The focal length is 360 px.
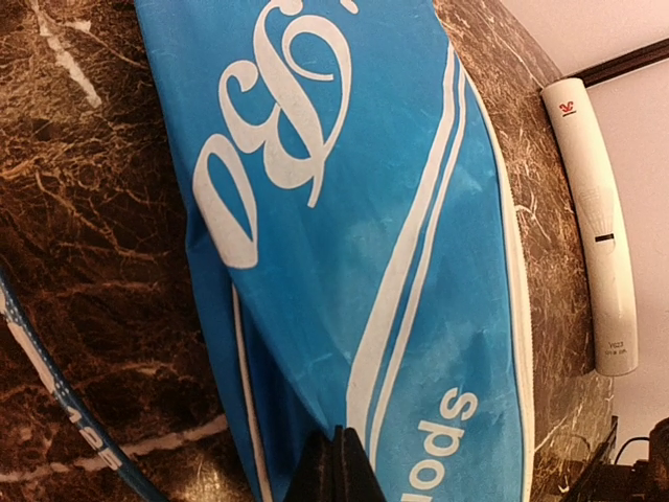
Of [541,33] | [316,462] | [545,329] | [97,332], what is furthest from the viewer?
[541,33]

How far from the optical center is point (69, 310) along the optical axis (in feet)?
0.31

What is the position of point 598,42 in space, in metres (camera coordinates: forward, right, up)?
(0.492, 0.553, 0.425)

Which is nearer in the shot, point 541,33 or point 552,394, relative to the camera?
point 552,394

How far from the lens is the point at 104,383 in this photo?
3.76 inches

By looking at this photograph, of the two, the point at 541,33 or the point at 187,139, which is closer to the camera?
the point at 187,139

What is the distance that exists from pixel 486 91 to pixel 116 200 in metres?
0.31

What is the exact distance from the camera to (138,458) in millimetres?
96

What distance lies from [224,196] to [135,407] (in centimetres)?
7.6

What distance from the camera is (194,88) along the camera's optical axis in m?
0.10

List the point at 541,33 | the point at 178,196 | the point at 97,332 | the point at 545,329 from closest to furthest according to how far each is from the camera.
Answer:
the point at 97,332 < the point at 178,196 < the point at 545,329 < the point at 541,33

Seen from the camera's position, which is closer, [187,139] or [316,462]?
[316,462]

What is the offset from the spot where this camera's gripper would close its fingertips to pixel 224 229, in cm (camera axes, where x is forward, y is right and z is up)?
(0.8, -3.2, 6.1)

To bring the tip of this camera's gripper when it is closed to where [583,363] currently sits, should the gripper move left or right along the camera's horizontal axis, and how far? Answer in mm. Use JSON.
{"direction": "right", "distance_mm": 319}

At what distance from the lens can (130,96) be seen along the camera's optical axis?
0.372ft

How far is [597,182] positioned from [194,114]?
452 mm

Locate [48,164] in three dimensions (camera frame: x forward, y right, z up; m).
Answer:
(0.094, -0.094, 0.030)

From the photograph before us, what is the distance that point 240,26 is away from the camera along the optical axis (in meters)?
0.12

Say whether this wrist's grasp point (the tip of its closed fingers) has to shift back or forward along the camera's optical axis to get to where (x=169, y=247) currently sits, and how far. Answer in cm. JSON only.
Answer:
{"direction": "forward", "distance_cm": 2.4}

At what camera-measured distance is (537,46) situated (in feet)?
1.60

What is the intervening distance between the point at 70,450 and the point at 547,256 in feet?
1.23

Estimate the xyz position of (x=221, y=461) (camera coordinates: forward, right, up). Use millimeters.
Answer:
(112, -38, -77)

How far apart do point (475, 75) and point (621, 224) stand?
274mm

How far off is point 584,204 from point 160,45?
465mm

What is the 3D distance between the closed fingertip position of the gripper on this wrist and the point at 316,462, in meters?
0.02

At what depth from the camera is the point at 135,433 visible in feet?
0.32

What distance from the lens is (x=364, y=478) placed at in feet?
0.22
